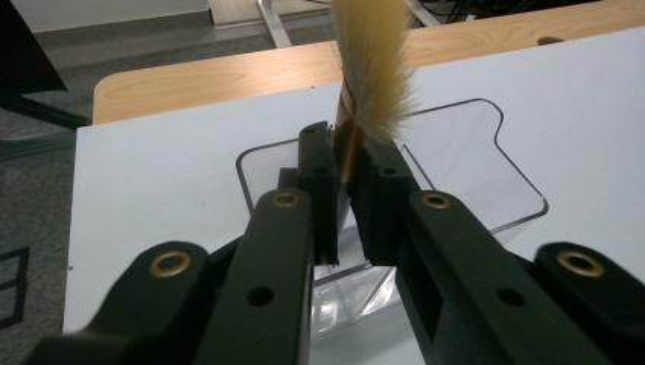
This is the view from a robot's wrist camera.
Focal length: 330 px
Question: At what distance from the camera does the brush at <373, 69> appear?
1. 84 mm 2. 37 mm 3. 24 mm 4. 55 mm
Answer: 1.

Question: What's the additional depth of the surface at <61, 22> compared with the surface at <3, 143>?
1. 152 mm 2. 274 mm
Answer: 2.

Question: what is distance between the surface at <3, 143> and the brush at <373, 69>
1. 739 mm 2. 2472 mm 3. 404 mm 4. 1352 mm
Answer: 4.

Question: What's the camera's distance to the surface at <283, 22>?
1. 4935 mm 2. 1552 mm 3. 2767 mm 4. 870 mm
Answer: 2.

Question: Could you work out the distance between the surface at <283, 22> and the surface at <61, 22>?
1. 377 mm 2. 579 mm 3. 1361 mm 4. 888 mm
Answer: 4.

